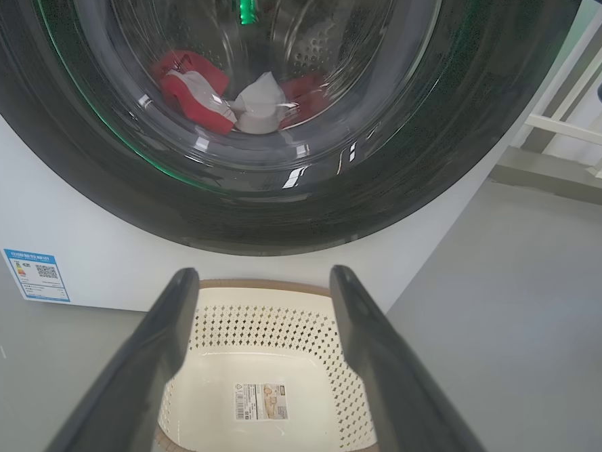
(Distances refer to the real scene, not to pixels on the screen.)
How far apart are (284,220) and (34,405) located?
1.349ft

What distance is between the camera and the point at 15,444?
33.5 cm

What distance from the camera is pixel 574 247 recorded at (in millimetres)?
1109

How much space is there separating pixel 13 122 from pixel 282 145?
0.845 ft

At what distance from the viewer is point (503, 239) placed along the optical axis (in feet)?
3.375

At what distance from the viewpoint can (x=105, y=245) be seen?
398 mm

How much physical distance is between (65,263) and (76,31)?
0.973 ft

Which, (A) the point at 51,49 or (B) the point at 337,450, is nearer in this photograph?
(A) the point at 51,49

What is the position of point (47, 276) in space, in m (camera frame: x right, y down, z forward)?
(-0.361, 0.071, 0.422)

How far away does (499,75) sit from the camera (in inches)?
11.11

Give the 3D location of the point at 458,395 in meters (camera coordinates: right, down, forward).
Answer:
(0.266, 0.287, 0.563)

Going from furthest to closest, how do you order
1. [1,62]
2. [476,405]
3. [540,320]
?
[540,320]
[476,405]
[1,62]

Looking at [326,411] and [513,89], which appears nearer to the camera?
[513,89]

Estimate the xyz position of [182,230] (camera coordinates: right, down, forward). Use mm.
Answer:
(-128, 5, 345)

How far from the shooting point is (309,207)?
346 mm

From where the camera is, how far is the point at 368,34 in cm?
34.1

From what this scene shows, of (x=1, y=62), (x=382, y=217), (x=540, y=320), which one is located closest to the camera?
(x=1, y=62)

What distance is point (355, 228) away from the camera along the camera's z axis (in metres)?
0.360

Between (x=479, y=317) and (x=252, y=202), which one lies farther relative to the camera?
(x=479, y=317)

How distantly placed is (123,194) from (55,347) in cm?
30.6

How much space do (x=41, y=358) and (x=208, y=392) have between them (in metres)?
0.248

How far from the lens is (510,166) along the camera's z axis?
1.317m

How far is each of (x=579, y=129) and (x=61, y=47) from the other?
1546 millimetres
